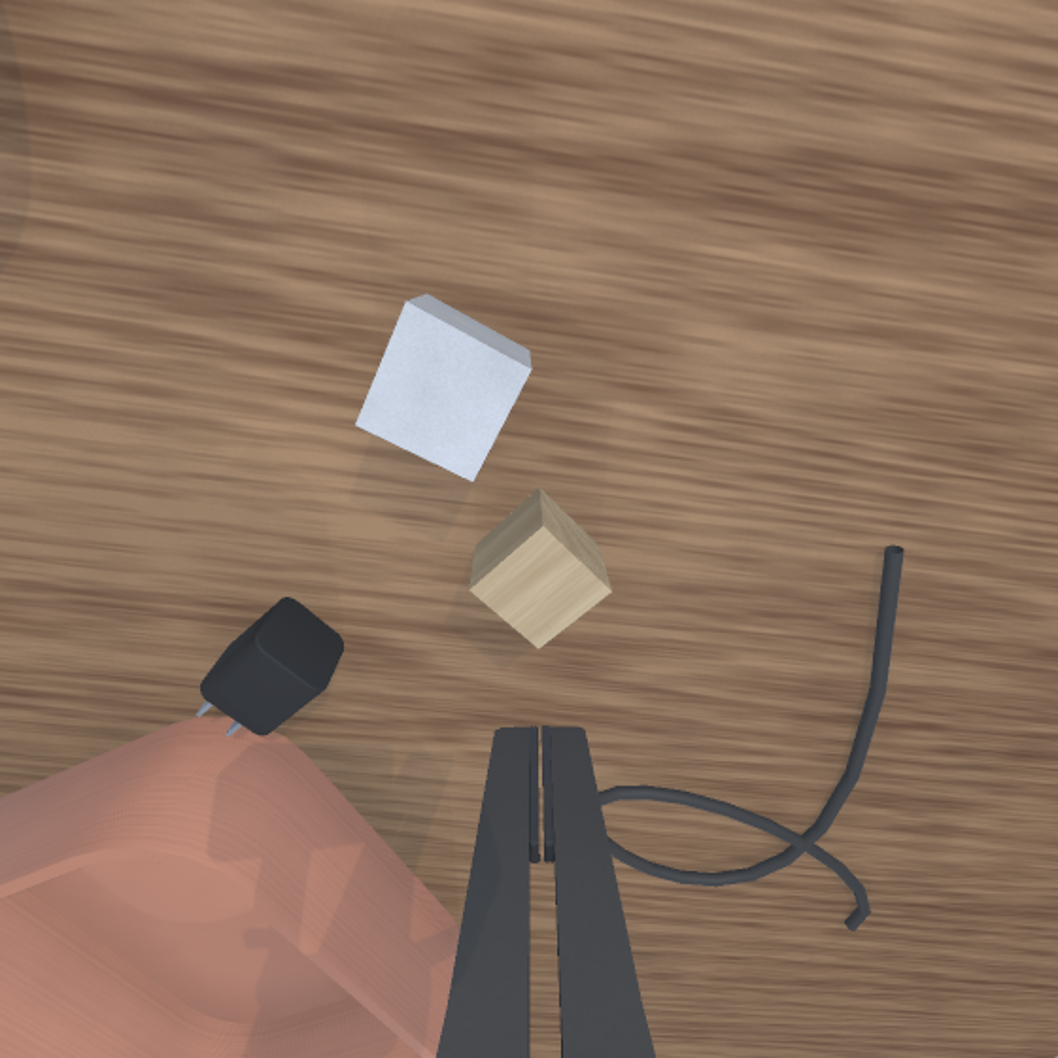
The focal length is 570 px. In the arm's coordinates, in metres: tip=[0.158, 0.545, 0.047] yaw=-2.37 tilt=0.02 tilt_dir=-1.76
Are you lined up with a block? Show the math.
Block: pixel (539, 569)
Where the gripper would land: (532, 572)
Error right in the image ~ 0.001 m
Error up in the image ~ 0.001 m
Image right, in the arm's axes = (cos(yaw), sin(yaw)) = (cos(-2.37), sin(-2.37)) = (-0.717, -0.697)
Image up, in the arm's axes = (-sin(yaw), cos(yaw)) = (0.697, -0.717)
Move = error right * image right + error up * image up = 0.001 * (-0.717, -0.697) + 0.001 * (0.697, -0.717) = (0.000, -0.001) m
Target = tip + move = (0.158, 0.545) + (0.000, -0.001) = (0.158, 0.544) m
Distance to move = sqrt(0.000**2 + (-0.001)**2) = 0.001 m
Lined up (within 0.02 m)? 0.001 < 0.02, so yes
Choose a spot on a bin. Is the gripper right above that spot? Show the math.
Bin: pixel (193, 938)
Where the gripper would land: (532, 572)
Error right in the image ~ -0.179 m
Error up in the image ~ -0.229 m
Image right, in the arm's axes = (cos(yaw), sin(yaw)) = (cos(-2.37), sin(-2.37)) = (-0.717, -0.697)
Image up, in the arm's axes = (-sin(yaw), cos(yaw)) = (0.697, -0.717)
Move = error right * image right + error up * image up = -0.179 * (-0.717, -0.697) + (-0.229) * (0.697, -0.717) = (-0.031, 0.289) m
Target = tip + move = (0.158, 0.545) + (-0.031, 0.289) = (0.127, 0.834) m
Distance to move = sqrt((-0.031)**2 + 0.289**2) = 0.291 m
Lined up (within 0.02 m)? 0.291 >= 0.02, so no
